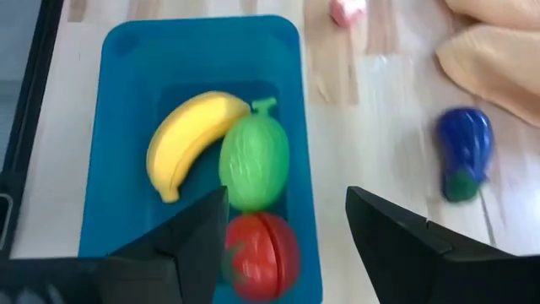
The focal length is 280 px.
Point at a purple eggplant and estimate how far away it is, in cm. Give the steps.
Location: (464, 152)
Edge pixels: (464, 107), (464, 200)
Apparent size = 200 - 107 = 93 px
True size ~ 6.9 cm
Distance = focal length * true size / apparent size = 280 * 6.9 / 93 = 20.8 cm
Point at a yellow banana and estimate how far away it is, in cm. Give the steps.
Location: (190, 138)
Edge pixels: (151, 184), (225, 93)
Apparent size = sqrt((225 - 151)**2 + (184 - 93)**2) = 117 px
True size ~ 8.3 cm
Distance = focal length * true size / apparent size = 280 * 8.3 / 117 = 19.9 cm
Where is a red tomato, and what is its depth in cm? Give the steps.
Location: (263, 252)
Edge pixels: (232, 262), (299, 249)
Apparent size = sqrt((299 - 232)**2 + (262 - 249)**2) = 68 px
True size ~ 3.9 cm
Distance = focal length * true size / apparent size = 280 * 3.9 / 68 = 16.1 cm
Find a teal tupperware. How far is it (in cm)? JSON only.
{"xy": [126, 100], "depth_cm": 19.2}
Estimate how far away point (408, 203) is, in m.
0.214
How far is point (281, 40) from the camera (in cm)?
18.7
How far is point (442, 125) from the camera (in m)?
0.212
